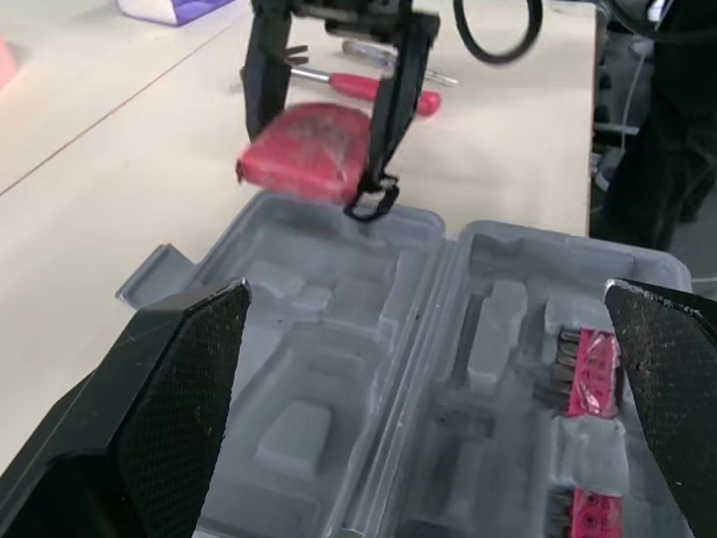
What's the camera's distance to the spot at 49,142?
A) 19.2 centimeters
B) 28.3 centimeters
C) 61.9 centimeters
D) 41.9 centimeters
D
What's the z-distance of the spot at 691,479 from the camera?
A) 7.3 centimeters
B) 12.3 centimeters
A
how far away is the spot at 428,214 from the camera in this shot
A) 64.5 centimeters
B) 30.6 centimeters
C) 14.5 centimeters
B
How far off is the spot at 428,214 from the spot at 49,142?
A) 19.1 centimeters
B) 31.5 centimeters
B
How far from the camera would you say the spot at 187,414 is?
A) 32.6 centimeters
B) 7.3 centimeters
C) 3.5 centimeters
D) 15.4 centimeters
B
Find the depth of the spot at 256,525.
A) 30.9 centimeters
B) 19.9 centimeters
B
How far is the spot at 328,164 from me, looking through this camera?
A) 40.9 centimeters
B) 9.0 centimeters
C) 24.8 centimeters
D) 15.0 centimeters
C
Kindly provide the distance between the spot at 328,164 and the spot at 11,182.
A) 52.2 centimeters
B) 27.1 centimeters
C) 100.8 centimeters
B
